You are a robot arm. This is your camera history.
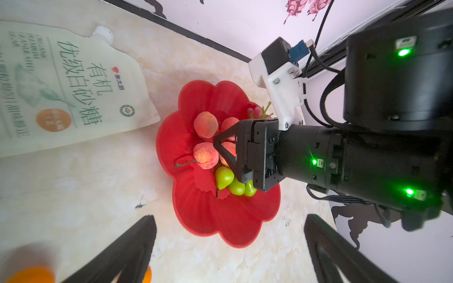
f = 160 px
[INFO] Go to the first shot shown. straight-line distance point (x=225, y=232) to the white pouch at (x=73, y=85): 25.3 centimetres.
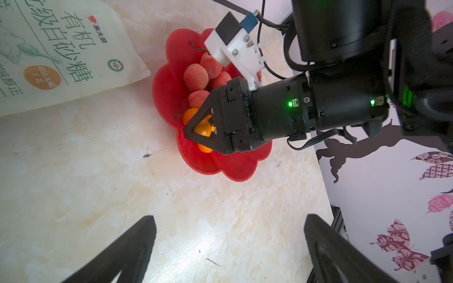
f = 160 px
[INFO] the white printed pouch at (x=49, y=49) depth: 17.0 centimetres.
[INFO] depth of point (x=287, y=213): 41.4 centimetres.
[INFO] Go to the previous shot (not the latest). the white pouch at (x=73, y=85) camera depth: 18.4 centimetres.
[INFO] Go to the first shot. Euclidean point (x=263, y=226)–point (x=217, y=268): 12.2 centimetres.
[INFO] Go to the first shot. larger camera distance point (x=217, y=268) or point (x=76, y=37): Point (x=217, y=268).
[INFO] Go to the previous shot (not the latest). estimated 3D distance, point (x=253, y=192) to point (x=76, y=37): 33.4 centimetres.
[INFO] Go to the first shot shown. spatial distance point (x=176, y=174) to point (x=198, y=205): 6.1 centimetres.
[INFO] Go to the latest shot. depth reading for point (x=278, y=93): 15.3 centimetres.
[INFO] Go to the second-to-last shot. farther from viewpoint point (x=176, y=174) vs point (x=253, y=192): Point (x=253, y=192).
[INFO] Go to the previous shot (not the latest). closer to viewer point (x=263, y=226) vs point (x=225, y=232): Point (x=225, y=232).
